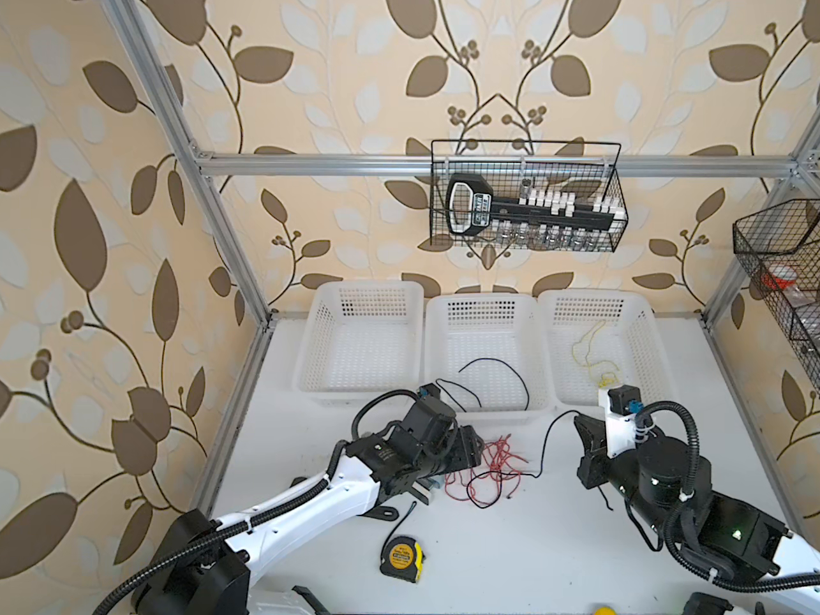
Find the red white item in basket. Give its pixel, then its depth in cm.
(780, 277), 82.1 cm
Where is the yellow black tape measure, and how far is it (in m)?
(402, 558), 0.813 m
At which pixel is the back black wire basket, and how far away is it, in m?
(485, 195), 0.834 m
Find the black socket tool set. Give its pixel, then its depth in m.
(472, 207), 0.856 m
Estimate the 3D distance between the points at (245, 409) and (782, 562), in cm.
101.4
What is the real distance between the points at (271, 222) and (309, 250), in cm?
10.0
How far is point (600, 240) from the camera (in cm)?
88.5
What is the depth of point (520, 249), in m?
1.141
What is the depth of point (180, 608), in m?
0.436
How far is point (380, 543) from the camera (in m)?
0.862
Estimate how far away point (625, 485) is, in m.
0.579
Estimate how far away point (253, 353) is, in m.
1.217
